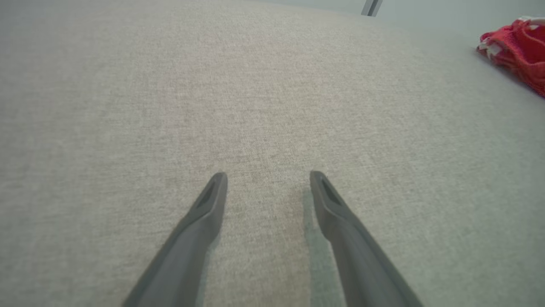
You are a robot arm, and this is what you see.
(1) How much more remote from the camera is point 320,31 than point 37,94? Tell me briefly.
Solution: The distance from the camera to point 320,31 exceeds that to point 37,94 by 12 centimetres.
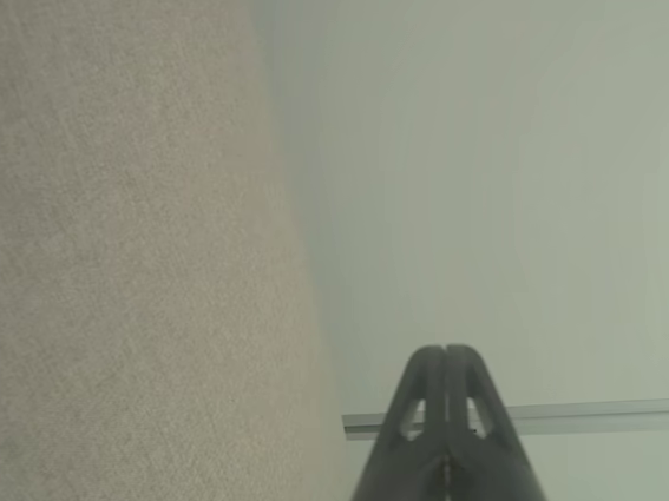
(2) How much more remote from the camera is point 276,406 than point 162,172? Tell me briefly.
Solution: The distance from the camera to point 276,406 exceeds that to point 162,172 by 10 centimetres.
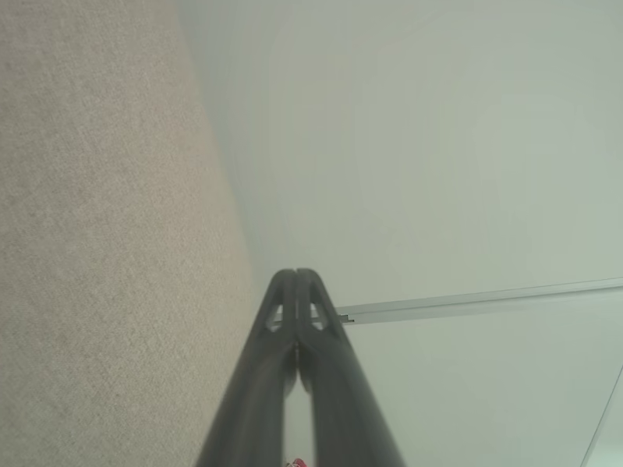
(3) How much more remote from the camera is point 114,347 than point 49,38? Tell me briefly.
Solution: The distance from the camera to point 114,347 exceeds that to point 49,38 by 3 centimetres.
